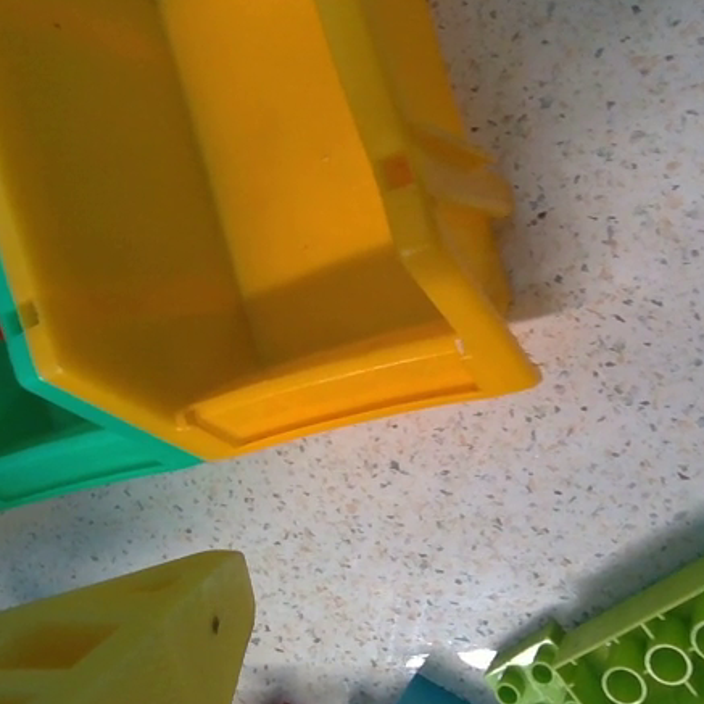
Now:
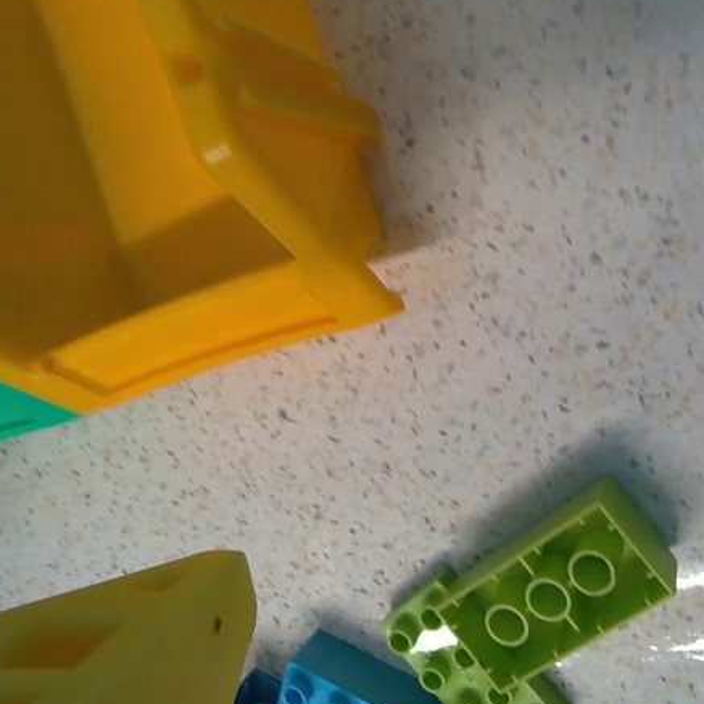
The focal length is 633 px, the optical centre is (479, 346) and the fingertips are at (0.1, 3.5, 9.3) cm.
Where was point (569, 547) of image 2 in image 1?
[689, 614]
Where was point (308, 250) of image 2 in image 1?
[475, 331]
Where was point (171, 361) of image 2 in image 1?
[307, 418]
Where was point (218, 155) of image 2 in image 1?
[412, 251]
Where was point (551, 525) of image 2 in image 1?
[676, 593]
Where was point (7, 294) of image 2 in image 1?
[154, 348]
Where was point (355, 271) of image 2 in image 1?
[509, 348]
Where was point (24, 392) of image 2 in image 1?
[160, 439]
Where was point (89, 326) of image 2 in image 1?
[221, 378]
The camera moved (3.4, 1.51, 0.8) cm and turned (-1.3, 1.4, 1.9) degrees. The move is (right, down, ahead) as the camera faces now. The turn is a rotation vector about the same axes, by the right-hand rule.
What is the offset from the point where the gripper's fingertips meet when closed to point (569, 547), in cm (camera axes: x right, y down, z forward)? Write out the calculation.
Match in image 1: (689, 614)
Lens distortion: small
Corrected for the turn = (689, 614) rotated by (1.3, -1.4, -1.9) degrees = (679, 588)
Parallax in x = 679 - 569 = 110 px
Pixels from centre = 679 - 479 = 200 px
Depth = (focal length × move right - pixels from centre × move ahead) / parallax = (633 × 3.4 - 200 × 0.8) / 110 = (2152.2 - 160) / 110 = 1992.2 / 110 = 18.1 cm
Right of the camera = (x - centre x) × depth / focal length = (569 - 479) × 18.1 / 633 = 2.6 cm
Down from the camera = (y - centre y) × depth / focal length = (547 - 346) × 18.1 / 633 = 5.7 cm
Offset = (right, down, depth) - fingertips = (2.6, 5.7, 18.1) - (0.1, 3.5, 9.3) = (2.5, 2.2, 8.8) cm
If I closed now, would that point be between the fingertips? no
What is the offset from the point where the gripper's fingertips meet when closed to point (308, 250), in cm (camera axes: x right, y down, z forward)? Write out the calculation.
Match in image 1: (475, 331)
Lens distortion: small
Corrected for the turn = (475, 331) rotated by (1.3, -1.4, -1.9) degrees = (459, 317)
Parallax in x = 459 - 308 = 151 px
Pixels from centre = 459 - 479 = -20 px
Depth = (focal length × move right - pixels from centre × move ahead) / parallax = (633 × 3.4 - (-20) × 0.8) / 151 = (2152.2 - (-16)) / 151 = 2168.2 / 151 = 14.4 cm
Right of the camera = (x - centre x) × depth / focal length = (308 - 479) × 14.4 / 633 = -3.9 cm
Down from the camera = (y - centre y) × depth / focal length = (250 - 346) × 14.4 / 633 = -2.2 cm
Offset = (right, down, depth) - fingertips = (-3.9, -2.2, 14.4) - (0.1, 3.5, 9.3) = (-4.0, -5.7, 5.1) cm
If I closed now, would that point be between the fingertips? no
